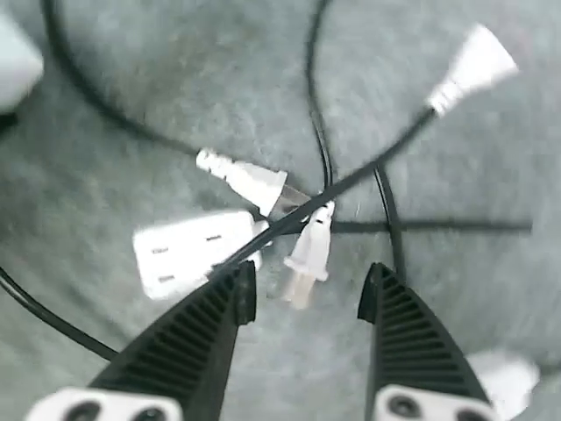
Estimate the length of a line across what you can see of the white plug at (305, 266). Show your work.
Physical size: about 4.1 cm
Endpoints: (302, 308), (310, 217)
Apparent size = sqrt((310 - 302)^2 + (308 - 217)^2) = 91 px
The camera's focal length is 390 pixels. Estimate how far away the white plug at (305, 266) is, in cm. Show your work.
Depth = focal length * physical size / apparent size = 390 * 4.1 / 91 = 17.6 cm
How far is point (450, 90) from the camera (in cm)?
18.4
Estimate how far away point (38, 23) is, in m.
0.164
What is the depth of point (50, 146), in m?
0.171
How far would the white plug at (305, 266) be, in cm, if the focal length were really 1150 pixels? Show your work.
Depth = focal length * physical size / apparent size = 1150 * 4.1 / 91 = 51.8 cm
